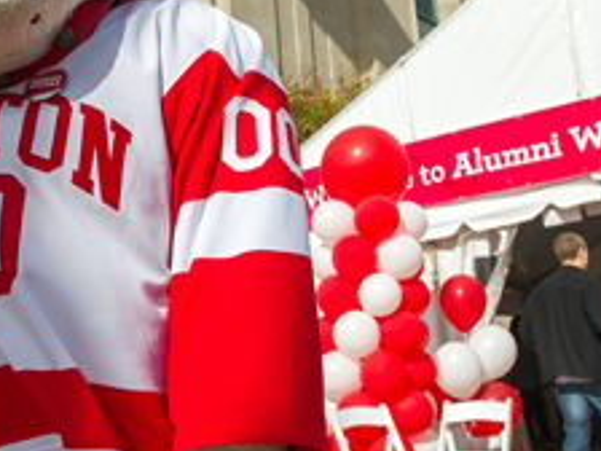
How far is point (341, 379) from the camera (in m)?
6.094
